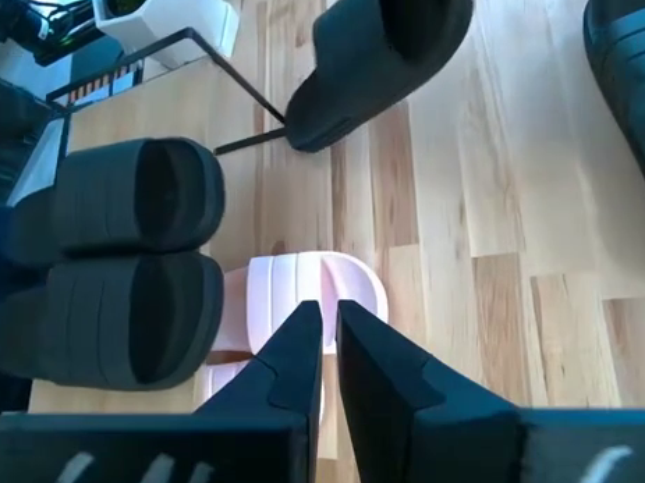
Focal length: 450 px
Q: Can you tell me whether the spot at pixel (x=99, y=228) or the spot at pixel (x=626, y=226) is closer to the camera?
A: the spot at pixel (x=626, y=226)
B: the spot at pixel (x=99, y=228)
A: B
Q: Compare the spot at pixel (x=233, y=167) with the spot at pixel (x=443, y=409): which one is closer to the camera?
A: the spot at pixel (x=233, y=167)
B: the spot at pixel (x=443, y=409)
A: B
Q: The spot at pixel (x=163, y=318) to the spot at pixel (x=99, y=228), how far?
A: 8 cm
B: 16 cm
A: A
